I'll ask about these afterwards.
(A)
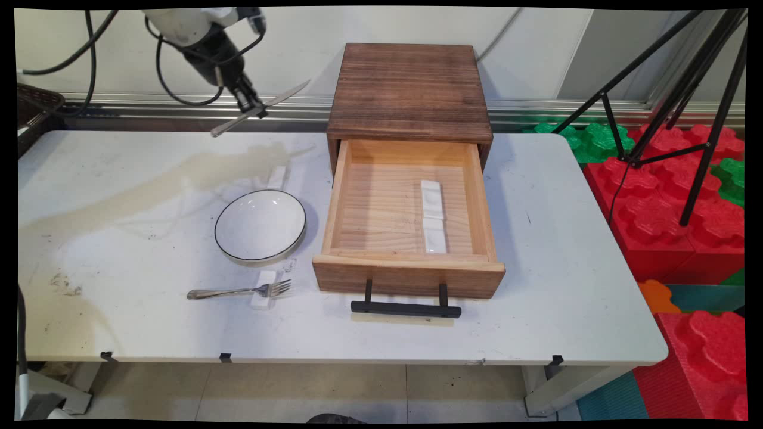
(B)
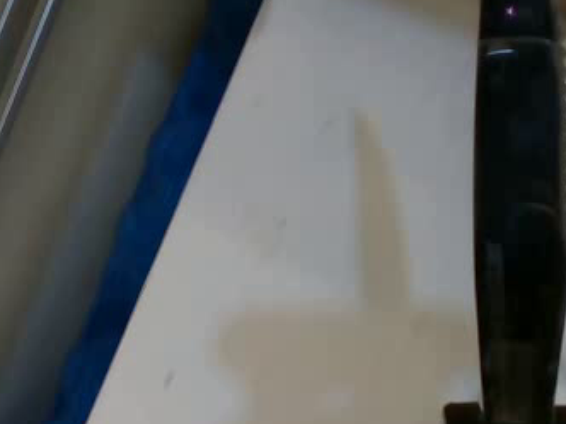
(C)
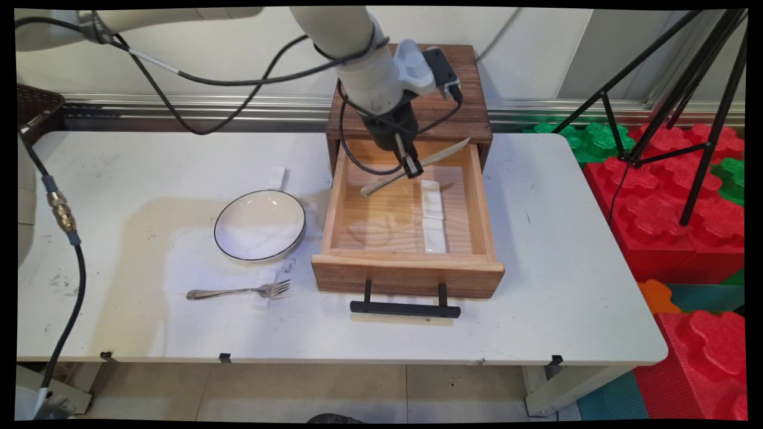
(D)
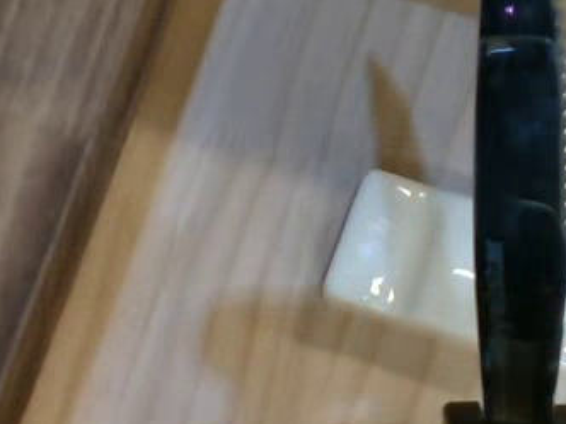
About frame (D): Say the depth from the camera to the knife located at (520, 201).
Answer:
Approximately 6.4 in.
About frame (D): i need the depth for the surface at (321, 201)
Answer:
13.0 in, roughly.
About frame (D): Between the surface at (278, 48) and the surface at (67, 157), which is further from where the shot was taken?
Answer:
Looks like the surface at (278, 48).
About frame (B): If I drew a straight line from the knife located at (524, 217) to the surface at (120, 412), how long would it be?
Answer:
It's about 11.9 in.
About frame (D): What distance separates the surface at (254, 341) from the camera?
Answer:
About 12.9 in from the camera.
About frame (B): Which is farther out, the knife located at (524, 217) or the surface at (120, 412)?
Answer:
The farther one is the surface at (120, 412).
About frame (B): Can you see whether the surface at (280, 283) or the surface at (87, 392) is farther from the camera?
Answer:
The surface at (87, 392).
